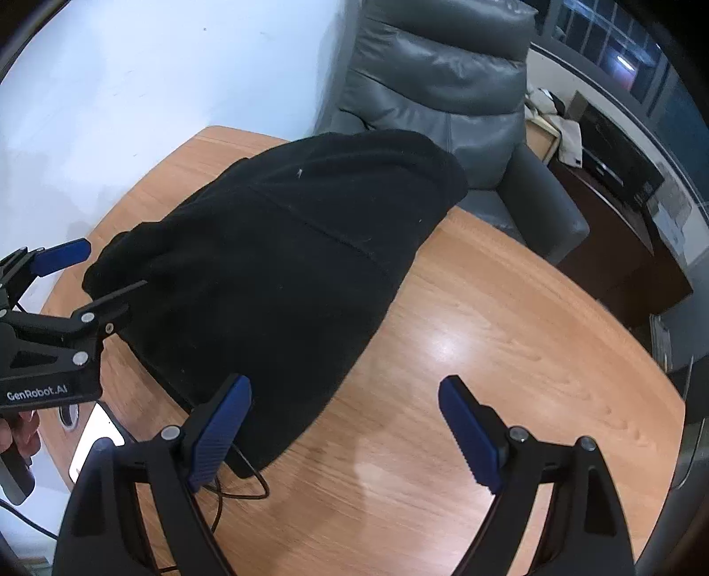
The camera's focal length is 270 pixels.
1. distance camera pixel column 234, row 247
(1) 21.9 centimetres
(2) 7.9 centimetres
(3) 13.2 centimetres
1
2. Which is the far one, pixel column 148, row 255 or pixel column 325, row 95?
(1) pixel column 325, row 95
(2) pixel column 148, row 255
1
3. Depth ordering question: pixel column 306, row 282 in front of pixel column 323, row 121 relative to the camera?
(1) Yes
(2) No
1
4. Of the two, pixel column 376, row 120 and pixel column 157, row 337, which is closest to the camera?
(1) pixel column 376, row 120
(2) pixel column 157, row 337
2
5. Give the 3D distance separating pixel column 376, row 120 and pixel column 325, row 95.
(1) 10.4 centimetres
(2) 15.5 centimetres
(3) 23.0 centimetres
3
